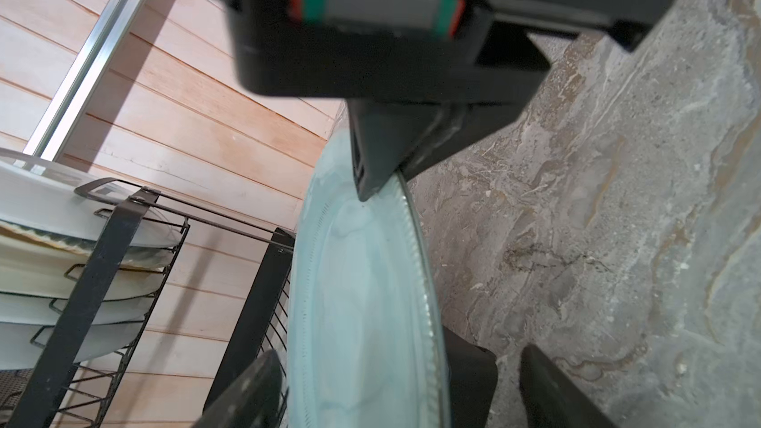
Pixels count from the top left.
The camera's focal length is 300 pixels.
Question: vertical offset of the dish rack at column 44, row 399 from the tool axis in the gripper's own frame? Measure in metres.
Answer: 0.121 down

Question: Please report the left/right offset of the dish rack from the gripper. Measure in metres.
Answer: 0.240 left

Question: Given the gripper's current pointing direction, how far ahead of the fingertips is the dish rack? Measure in metres.
Answer: 0.065

